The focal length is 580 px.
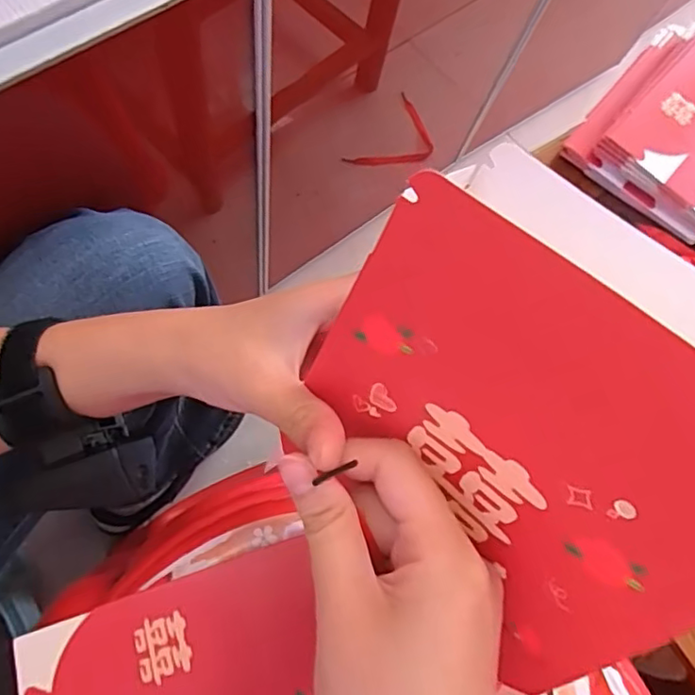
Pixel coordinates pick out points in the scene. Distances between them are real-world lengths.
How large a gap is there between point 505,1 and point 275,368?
115.9cm

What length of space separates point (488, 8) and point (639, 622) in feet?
3.863

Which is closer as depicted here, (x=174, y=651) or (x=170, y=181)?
(x=174, y=651)

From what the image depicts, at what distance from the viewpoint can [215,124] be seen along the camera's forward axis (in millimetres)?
711

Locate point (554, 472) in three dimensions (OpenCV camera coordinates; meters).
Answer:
(0.059, 0.035, 0.184)

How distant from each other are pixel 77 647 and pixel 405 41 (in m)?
1.029

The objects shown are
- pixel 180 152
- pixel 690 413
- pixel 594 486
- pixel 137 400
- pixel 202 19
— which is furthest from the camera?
pixel 180 152

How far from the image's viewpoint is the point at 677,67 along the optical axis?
431 millimetres

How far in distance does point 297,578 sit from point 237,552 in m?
0.030

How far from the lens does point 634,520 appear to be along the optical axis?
0.569 feet

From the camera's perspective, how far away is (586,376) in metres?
0.164

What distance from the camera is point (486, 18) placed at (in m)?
1.091

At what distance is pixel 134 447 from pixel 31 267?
12.6cm

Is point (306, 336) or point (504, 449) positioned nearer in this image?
point (504, 449)

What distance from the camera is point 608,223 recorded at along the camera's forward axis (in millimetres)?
176

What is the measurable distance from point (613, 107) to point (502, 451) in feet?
1.152

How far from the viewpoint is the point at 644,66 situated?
452mm

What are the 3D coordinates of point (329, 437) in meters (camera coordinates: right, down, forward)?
(-0.007, 0.028, 0.198)

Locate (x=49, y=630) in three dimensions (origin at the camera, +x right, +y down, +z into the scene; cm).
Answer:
(-12.7, 11.7, 25.2)

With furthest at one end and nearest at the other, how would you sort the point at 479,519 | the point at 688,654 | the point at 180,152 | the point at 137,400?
the point at 180,152, the point at 688,654, the point at 137,400, the point at 479,519

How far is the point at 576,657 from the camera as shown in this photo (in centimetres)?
20.7

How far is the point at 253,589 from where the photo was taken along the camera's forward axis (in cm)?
27.1
